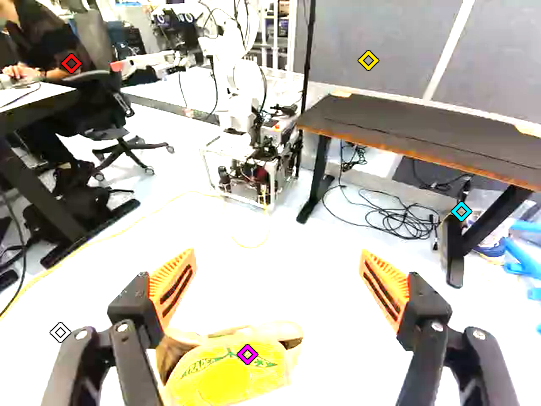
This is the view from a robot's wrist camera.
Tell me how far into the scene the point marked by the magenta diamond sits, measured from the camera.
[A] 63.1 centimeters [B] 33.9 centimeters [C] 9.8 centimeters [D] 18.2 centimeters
[A]
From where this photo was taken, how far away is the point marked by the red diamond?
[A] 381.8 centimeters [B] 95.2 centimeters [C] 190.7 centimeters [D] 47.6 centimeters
[B]
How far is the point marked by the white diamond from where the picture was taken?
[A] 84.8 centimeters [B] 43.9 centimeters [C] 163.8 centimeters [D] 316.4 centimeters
[A]
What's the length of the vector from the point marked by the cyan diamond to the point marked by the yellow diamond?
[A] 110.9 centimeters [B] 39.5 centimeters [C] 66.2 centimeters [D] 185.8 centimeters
[A]
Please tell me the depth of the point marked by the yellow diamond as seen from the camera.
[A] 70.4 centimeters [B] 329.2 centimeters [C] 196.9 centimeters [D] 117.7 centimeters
[D]
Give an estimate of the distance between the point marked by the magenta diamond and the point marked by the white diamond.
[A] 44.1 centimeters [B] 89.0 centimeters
[B]
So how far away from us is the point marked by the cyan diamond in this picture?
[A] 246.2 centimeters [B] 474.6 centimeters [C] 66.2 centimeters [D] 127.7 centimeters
[D]
